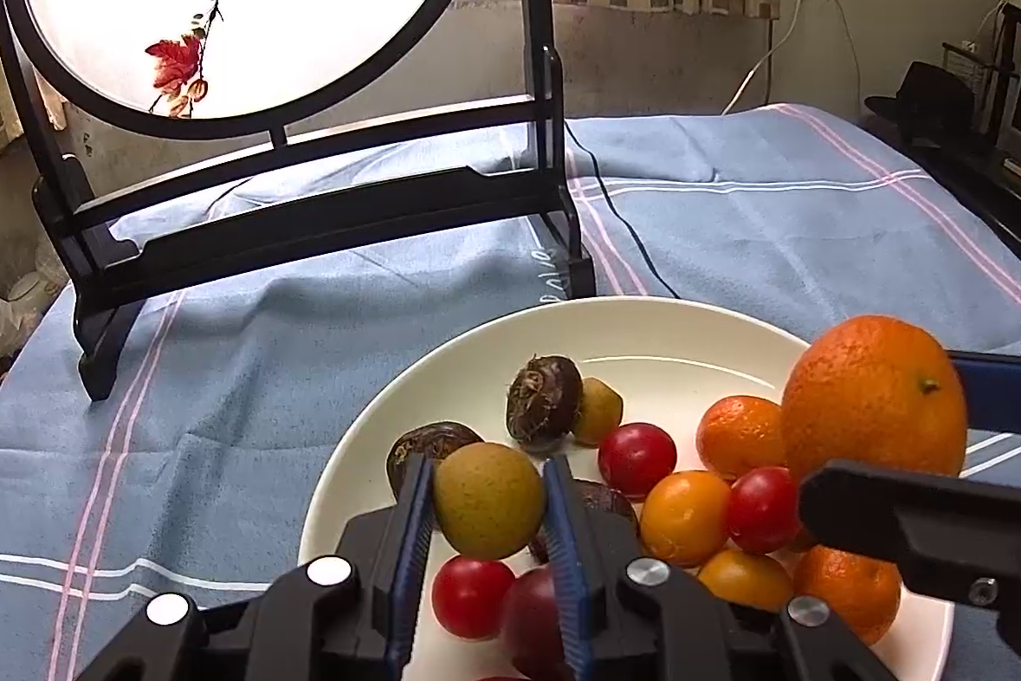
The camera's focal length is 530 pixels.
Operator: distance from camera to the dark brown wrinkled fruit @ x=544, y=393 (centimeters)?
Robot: Roughly 21.7 cm.
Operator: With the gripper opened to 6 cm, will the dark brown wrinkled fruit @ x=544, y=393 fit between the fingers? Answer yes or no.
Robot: Yes.
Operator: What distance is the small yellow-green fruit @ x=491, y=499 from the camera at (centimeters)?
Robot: Roughly 10.6 cm.
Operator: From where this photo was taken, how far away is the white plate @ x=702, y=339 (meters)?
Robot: Roughly 0.251 m.
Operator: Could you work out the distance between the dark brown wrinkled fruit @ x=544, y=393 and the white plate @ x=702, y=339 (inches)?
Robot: Roughly 3.7 in.
